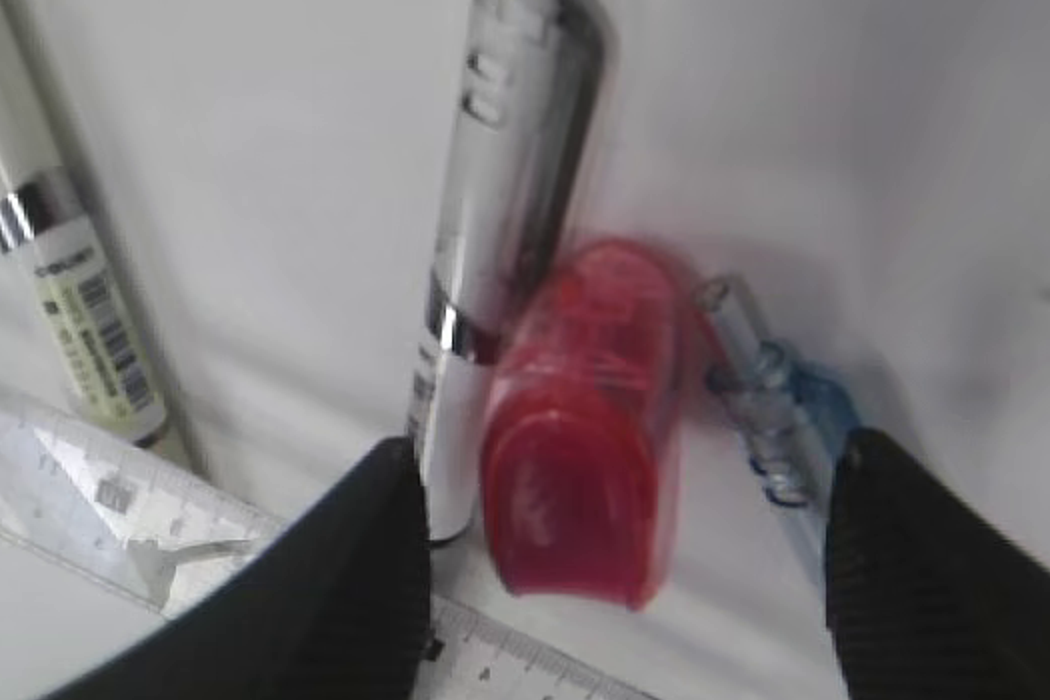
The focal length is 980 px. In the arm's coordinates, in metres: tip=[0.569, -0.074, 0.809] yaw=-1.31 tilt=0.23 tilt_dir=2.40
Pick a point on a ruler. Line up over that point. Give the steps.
Ruler: pixel (487, 693)
Going straight down, the gripper lands at: (620, 462)
Offset right in the image ≈ -0.020 m
Offset up in the image ≈ -0.049 m
Image right, in the arm's axes = (cos(yaw), sin(yaw)) = (cos(-1.31), sin(-1.31)) = (0.258, -0.966)
Image up, in the arm's axes = (-sin(yaw), cos(yaw)) = (0.966, 0.258)
Move = offset right · image right + offset up · image up = -0.020 · (0.258, -0.966) + (-0.049) · (0.966, 0.258) = (-0.052, 0.007) m
New position = tip + move = (0.569, -0.074) + (-0.052, 0.007) = (0.517, -0.067) m
Length of the move = √((-0.052)² + 0.007²) = 0.052 m
Lined up already (within 0.02 m)? 0.052 ≥ 0.02, so no
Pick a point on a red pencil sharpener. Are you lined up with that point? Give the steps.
Red pencil sharpener: pixel (581, 425)
Going straight down, the gripper lands at: (620, 462)
Offset right in the image ≈ -0.002 m
Offset up in the image ≈ 0.019 m
Image right, in the arm's axes = (cos(yaw), sin(yaw)) = (cos(-1.31), sin(-1.31)) = (0.258, -0.966)
Image up, in the arm's axes = (-sin(yaw), cos(yaw)) = (0.966, 0.258)
Move = offset right · image right + offset up · image up = -0.002 · (0.258, -0.966) + 0.019 · (0.966, 0.258) = (0.018, 0.007) m
New position = tip + move = (0.569, -0.074) + (0.018, 0.007) = (0.587, -0.067) m
Length of the move = √(0.018² + 0.007²) = 0.019 m
Lined up (within 0.02 m)? 0.019 < 0.02, so yes
